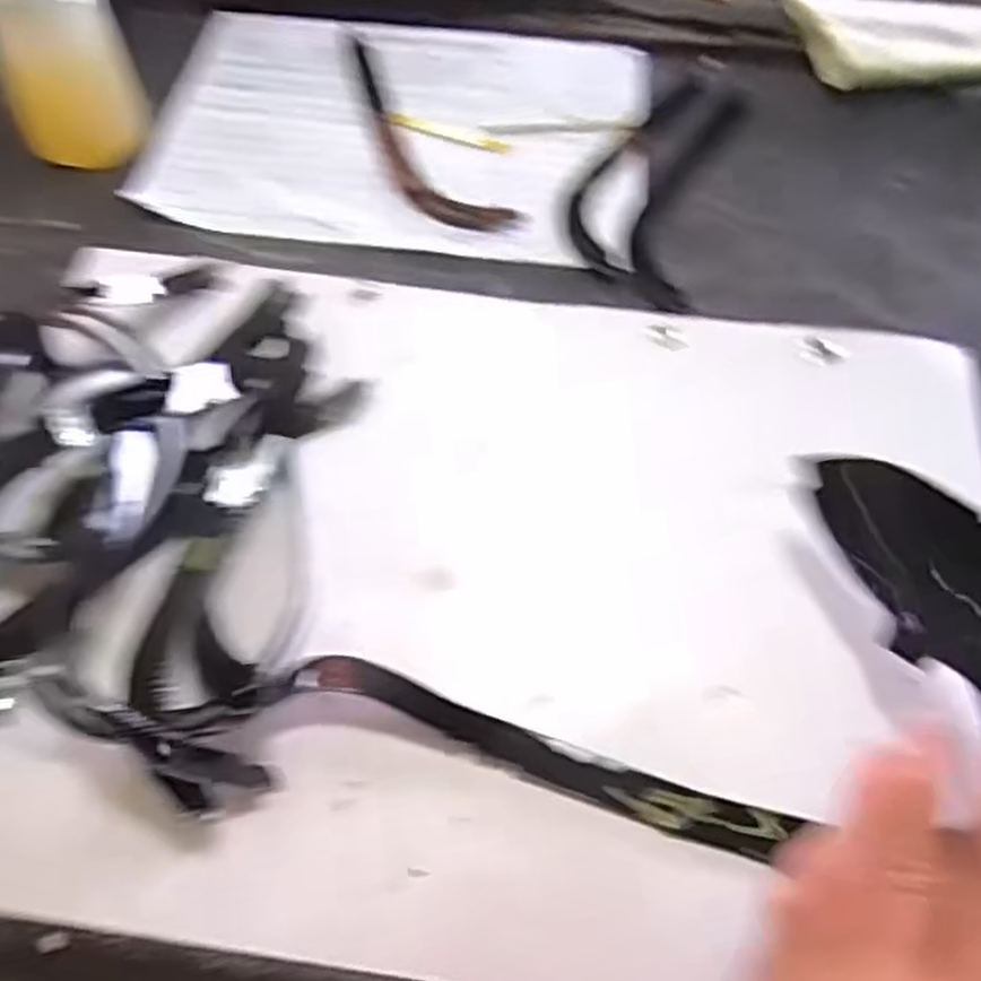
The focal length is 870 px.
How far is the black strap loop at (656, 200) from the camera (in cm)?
51.0
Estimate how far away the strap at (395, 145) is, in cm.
52.9
